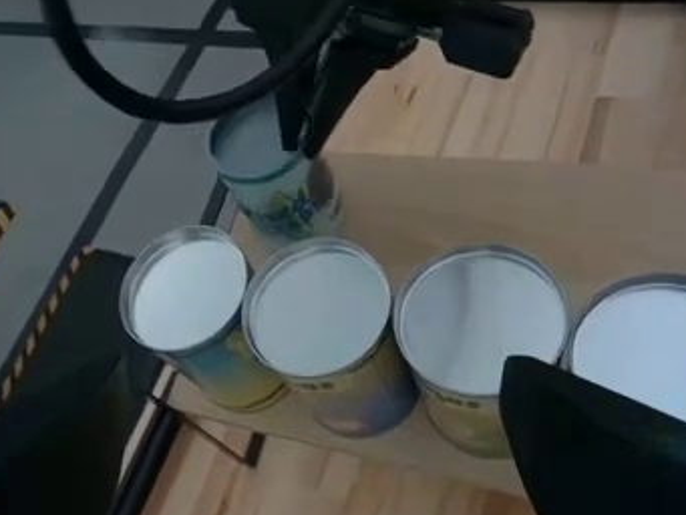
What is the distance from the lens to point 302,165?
1.189ft

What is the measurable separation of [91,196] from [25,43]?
39.21 inches

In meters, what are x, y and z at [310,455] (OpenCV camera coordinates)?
(-0.026, 0.155, 0.506)

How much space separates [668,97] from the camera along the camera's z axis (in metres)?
0.593

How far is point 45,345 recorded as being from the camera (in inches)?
59.77

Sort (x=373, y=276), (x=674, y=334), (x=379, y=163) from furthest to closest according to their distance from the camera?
(x=379, y=163), (x=373, y=276), (x=674, y=334)

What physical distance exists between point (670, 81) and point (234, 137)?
0.422 meters

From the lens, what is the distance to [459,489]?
1.539 ft

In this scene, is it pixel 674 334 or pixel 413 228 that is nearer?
pixel 674 334

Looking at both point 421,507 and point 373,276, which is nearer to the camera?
point 373,276

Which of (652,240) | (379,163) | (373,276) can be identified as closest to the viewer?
(373,276)

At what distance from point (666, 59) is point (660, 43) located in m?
0.021

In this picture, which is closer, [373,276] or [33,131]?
[373,276]

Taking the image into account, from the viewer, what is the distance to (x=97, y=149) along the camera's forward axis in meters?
1.988

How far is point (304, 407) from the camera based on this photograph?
36.5cm

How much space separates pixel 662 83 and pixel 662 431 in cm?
59.8

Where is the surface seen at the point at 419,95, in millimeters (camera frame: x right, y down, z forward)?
(74, -161, 669)

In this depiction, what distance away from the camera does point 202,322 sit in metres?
0.296

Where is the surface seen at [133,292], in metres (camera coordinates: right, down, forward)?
(-0.105, 0.018, 0.316)

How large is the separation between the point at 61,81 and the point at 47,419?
8.074 feet

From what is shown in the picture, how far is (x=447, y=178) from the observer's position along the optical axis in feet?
1.391

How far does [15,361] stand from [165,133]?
80.9 cm

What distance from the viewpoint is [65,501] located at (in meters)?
0.075
